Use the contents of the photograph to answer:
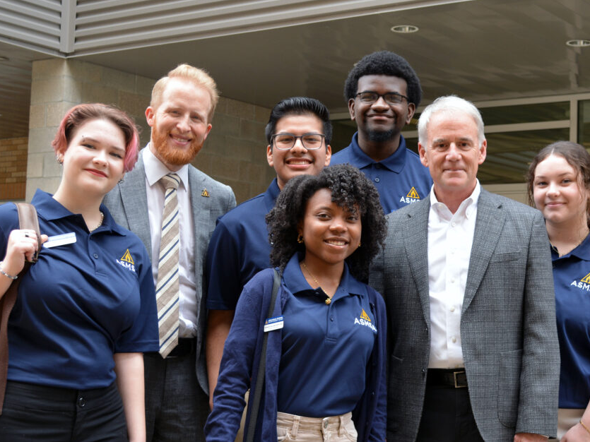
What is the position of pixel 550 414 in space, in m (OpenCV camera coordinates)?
(0.96, 0.73, 3.01)

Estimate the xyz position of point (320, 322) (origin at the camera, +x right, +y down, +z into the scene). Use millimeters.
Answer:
(93, 370, 2928)

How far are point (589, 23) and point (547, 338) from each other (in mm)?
4794

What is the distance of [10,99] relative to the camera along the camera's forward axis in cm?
1107

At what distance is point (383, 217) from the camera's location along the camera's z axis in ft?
10.4

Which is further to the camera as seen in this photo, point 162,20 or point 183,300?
point 162,20

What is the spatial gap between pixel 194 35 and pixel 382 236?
5.17 metres

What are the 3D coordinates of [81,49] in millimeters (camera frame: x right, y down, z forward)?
(-2228, -1796, 8421)

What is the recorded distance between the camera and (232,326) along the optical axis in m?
2.96

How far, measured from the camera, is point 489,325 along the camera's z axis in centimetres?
312

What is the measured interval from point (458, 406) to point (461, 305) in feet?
1.28

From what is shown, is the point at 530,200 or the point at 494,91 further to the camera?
the point at 494,91

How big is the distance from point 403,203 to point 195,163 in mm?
6163

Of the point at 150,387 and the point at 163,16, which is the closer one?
the point at 150,387

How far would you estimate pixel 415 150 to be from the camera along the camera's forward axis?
10.6 m

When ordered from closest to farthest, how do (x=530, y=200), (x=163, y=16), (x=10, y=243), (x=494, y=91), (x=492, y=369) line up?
1. (x=10, y=243)
2. (x=492, y=369)
3. (x=530, y=200)
4. (x=163, y=16)
5. (x=494, y=91)

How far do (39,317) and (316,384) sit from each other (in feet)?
3.23

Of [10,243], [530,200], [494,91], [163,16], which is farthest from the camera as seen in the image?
[494,91]

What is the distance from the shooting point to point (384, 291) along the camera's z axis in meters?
3.36

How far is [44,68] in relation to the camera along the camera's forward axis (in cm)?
860

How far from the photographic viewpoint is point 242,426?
3.28m

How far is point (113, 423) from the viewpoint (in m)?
2.81

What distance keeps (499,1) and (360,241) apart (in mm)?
4059
